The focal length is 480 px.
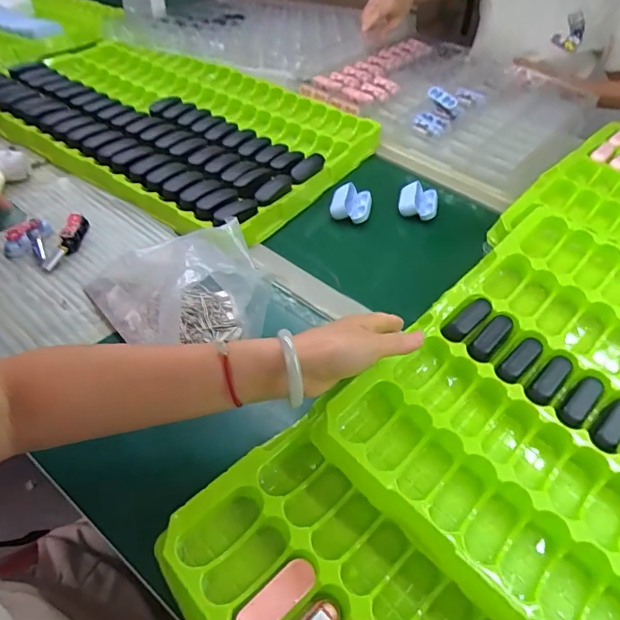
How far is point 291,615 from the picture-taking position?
0.327 m

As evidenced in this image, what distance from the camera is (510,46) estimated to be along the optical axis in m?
1.066

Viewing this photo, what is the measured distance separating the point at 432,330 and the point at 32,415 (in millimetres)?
345

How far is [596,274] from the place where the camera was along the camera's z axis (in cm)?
53.0

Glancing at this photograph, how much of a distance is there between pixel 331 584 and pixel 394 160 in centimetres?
65.2

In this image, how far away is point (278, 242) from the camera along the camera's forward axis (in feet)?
2.083

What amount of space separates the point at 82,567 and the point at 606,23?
52.14 inches

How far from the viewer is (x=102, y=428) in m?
0.347

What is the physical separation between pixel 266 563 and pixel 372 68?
37.35 inches

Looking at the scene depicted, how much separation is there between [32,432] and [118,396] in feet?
0.203

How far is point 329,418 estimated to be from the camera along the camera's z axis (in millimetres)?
387

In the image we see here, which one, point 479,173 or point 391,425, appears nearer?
point 391,425

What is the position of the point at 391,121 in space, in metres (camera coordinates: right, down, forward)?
(0.144, -0.330, 0.842)

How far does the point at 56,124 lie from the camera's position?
27.06 inches

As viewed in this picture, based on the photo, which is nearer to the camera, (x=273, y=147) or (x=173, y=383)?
(x=173, y=383)

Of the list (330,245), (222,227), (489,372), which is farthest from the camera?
(330,245)

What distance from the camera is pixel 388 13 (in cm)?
89.7

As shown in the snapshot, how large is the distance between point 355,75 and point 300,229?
49.0 centimetres

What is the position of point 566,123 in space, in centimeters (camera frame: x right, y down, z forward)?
(48.4, -35.2, 90.4)

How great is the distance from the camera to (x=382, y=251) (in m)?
0.663

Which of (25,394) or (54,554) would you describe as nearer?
(25,394)

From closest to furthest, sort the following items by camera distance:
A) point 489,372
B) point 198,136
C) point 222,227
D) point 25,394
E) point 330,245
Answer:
point 25,394, point 489,372, point 222,227, point 330,245, point 198,136

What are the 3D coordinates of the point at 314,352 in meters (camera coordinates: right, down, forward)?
(0.004, 0.033, 0.364)
